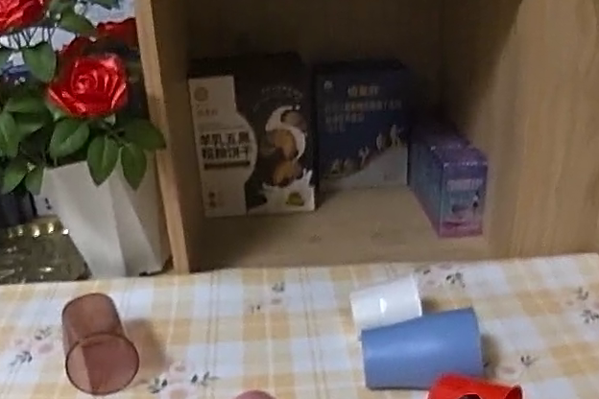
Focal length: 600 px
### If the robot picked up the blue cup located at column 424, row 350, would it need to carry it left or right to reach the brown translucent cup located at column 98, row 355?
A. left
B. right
A. left

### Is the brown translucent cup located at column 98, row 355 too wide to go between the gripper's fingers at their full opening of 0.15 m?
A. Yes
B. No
B. No

